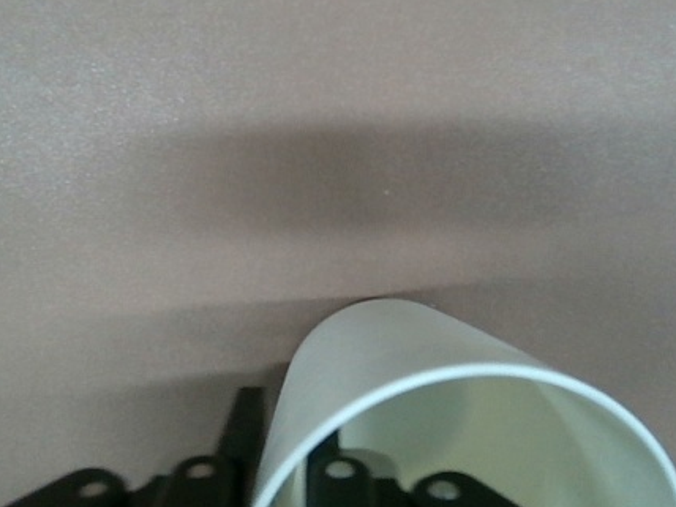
Tell me how far it is between pixel x=510, y=26 and pixel x=431, y=291.
A) 154 millimeters
B) 40 millimeters
C) 78 millimeters
Answer: C)
Estimate the distance from the camera to pixel x=425, y=188.
A) 420 millimeters
B) 173 millimeters
C) 270 millimeters
Answer: B)
How far back from the lens is pixel x=431, y=291?
A) 38 millimeters
B) 107 millimeters
C) 179 millimeters
D) 64 millimeters
Answer: C)
how far away is pixel x=177, y=381 from the camera in this shot
A) 39 millimeters
B) 176 millimeters
C) 82 millimeters
D) 18 millimeters
Answer: B)
How far does pixel x=654, y=60 sit from pixel x=177, y=381?
A) 1158 millimeters
B) 165 millimeters
C) 604 millimeters
D) 316 millimeters
Answer: B)
Estimate the camera's range to pixel x=514, y=136.
A) 254 millimeters
B) 173 millimeters
Answer: B)
Are the camera and pixel x=654, y=60 less than 290 millimeters apart?
A) No
B) Yes
Answer: B)
